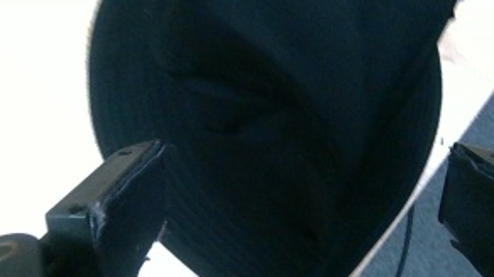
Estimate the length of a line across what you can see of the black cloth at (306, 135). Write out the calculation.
Physical size ~ 23.6 cm
Edges: (97, 135), (433, 135)
Size in the image = 433 - 97 = 336 px
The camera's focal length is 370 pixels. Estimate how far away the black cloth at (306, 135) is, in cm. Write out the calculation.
Depth = focal length * physical size / size in the image = 370 * 23.6 / 336 = 26.0 cm
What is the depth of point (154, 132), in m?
0.243
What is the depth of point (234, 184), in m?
0.246
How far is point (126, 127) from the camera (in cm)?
24.1
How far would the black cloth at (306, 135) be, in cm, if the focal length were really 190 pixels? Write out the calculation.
Depth = focal length * physical size / size in the image = 190 * 23.6 / 336 = 13.3 cm
